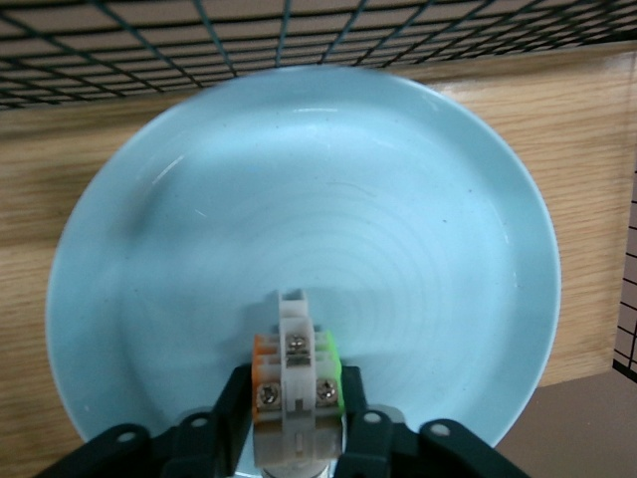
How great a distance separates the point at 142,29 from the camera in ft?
0.236

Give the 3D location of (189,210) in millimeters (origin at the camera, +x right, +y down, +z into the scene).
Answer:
(-47, -12, 137)

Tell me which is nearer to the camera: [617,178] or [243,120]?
[243,120]

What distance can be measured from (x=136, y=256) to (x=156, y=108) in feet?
0.171

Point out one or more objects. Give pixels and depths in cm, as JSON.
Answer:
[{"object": "plate", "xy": [398, 229], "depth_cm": 15.3}]

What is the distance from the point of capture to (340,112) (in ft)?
0.435

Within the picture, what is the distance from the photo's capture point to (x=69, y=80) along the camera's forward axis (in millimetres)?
100

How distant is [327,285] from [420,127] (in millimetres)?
69

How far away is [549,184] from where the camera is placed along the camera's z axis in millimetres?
165

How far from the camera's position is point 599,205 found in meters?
0.171

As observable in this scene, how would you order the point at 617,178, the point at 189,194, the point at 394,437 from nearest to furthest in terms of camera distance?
the point at 394,437 → the point at 189,194 → the point at 617,178

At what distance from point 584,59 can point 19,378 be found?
256 millimetres

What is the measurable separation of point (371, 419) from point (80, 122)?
5.30 inches

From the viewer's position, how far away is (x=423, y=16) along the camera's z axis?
0.278ft

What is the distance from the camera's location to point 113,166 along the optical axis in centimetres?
11.6

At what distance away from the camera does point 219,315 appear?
0.492ft

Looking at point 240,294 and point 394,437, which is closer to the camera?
point 394,437

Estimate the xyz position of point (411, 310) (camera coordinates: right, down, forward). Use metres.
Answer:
(0.038, 0.028, 0.163)
